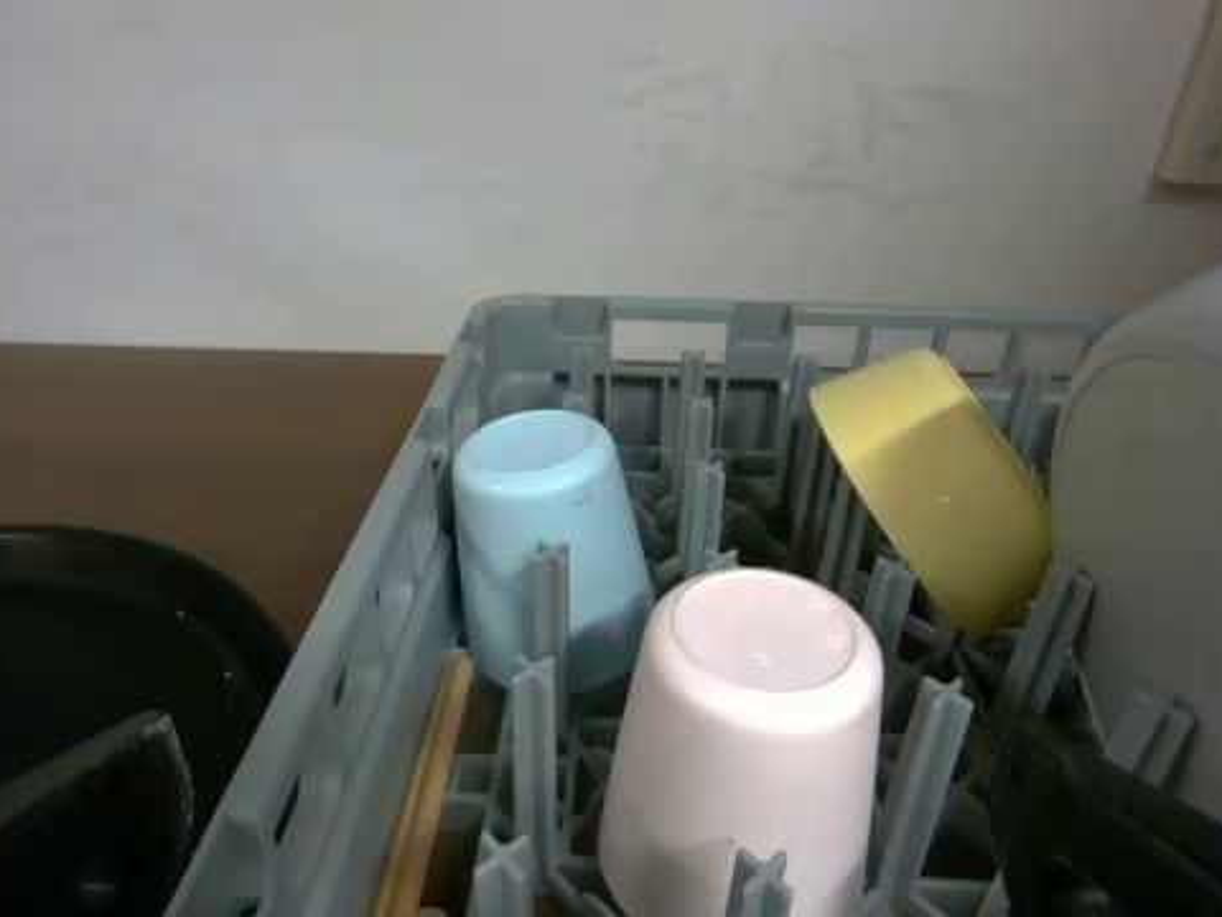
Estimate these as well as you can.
Determine the length of the yellow bowl. [m]
0.098
Give your best guess for how wide the yellow bowl is. [m]
0.051
